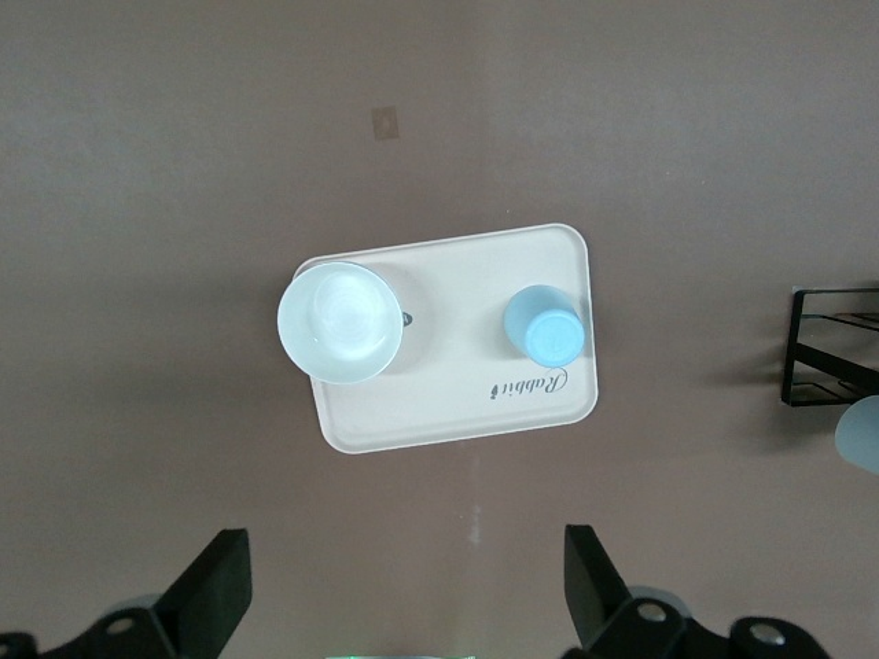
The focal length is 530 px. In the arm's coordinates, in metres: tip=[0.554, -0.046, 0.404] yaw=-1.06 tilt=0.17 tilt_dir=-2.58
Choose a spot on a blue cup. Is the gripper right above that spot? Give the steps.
Blue cup: at (541, 321)
Going straight down, the gripper lands at: (429, 293)
Gap right in the picture: about 0.102 m
Gap up in the picture: about -0.014 m
Picture right, in the arm's axes = (cos(yaw), sin(yaw)) = (cos(-1.06), sin(-1.06)) = (0.489, -0.872)
Picture up, in the arm's axes = (-sin(yaw), cos(yaw)) = (0.872, 0.489)
Move = gap right * picture right + gap up * picture up = 0.102 * (0.489, -0.872) + (-0.014) * (0.872, 0.489) = (0.038, -0.096) m
New position = tip + move = (0.554, -0.046) + (0.038, -0.096) = (0.592, -0.142) m
Distance to move = sqrt(0.038^2 + (-0.096)^2) = 0.103 m
Lined up (within 0.02 m)? 0.103 >= 0.02, so no
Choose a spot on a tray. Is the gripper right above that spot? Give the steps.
Tray: at (456, 383)
Going straight down, the gripper lands at: (429, 293)
Gap right in the picture: about 0.027 m
Gap up in the picture: about -0.102 m
Picture right, in the arm's axes = (cos(yaw), sin(yaw)) = (cos(-1.06), sin(-1.06)) = (0.489, -0.872)
Picture up, in the arm's axes = (-sin(yaw), cos(yaw)) = (0.872, 0.489)
Move = gap right * picture right + gap up * picture up = 0.027 * (0.489, -0.872) + (-0.102) * (0.872, 0.489) = (-0.076, -0.073) m
New position = tip + move = (0.554, -0.046) + (-0.076, -0.073) = (0.478, -0.119) m
Distance to move = sqrt((-0.076)^2 + (-0.073)^2) = 0.105 m
Lined up (within 0.02 m)? 0.105 >= 0.02, so no
